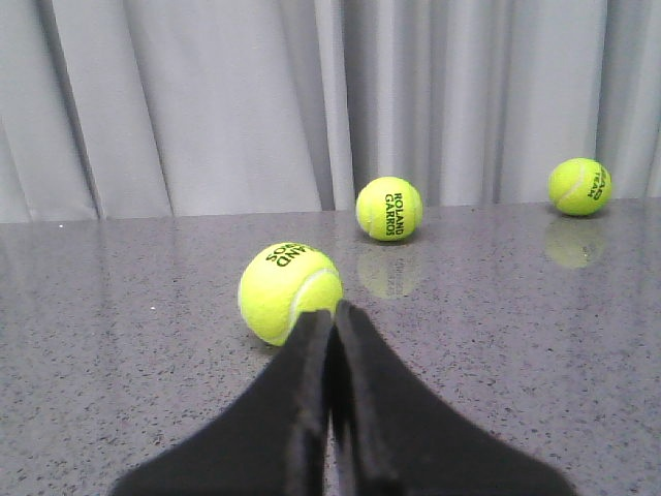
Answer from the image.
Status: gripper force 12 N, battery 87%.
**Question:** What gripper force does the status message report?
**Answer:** 12 N

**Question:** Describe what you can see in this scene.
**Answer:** Three yellow-green tennis balls sit on a speckled, slightly shiny grey surface, spaced apart from each other. Behind them hangs a pale grey curtain with vertical folds. A dark, blurred shape that looks like the gripper reaches in from the bottom.

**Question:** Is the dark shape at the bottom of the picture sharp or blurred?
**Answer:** It is blurred and out of focus.

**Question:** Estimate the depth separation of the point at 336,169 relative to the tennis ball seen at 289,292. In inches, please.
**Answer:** 13.9 inches

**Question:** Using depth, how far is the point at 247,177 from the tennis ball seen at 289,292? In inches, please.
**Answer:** 15.0 inches

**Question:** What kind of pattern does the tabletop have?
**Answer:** Fine speckles

